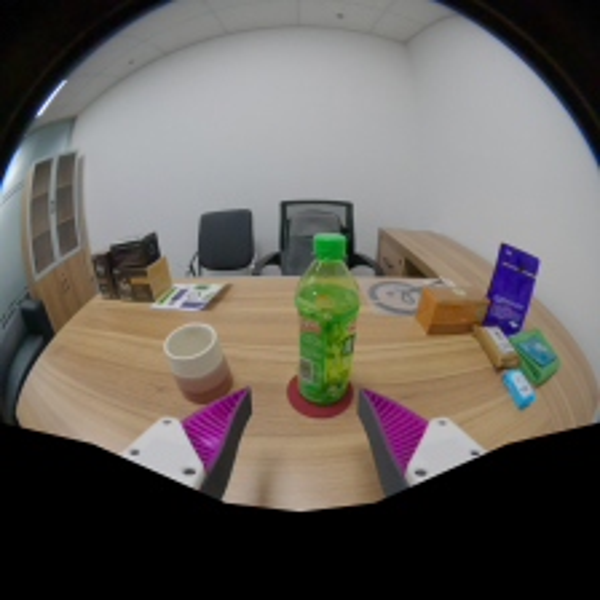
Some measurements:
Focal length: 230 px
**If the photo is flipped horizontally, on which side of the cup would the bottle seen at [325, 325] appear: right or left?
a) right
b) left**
b

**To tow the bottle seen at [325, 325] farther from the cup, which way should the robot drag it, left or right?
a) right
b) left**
a

